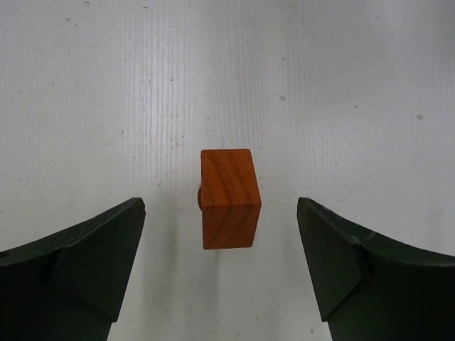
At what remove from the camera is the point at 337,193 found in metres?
0.233

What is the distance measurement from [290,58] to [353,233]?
6.94 inches

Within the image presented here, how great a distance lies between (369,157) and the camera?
235 millimetres

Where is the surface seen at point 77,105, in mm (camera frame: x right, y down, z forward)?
(-115, -52, 208)

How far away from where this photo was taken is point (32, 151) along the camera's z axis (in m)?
0.205

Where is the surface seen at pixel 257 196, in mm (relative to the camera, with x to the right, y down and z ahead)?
(14, 11, 140)

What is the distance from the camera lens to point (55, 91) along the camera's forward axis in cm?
20.6

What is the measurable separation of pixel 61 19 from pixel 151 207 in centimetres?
15.6

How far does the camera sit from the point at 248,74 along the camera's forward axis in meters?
0.223

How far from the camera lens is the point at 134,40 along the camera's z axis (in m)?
0.213

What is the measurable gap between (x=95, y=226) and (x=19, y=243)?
14.9 centimetres

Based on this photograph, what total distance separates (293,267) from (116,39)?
0.229 metres

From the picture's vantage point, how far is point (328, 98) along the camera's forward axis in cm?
23.1

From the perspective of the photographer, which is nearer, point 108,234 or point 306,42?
point 108,234

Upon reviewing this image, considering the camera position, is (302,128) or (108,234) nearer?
(108,234)

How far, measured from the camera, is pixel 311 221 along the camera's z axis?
12.4cm

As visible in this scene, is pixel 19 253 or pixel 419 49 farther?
pixel 419 49
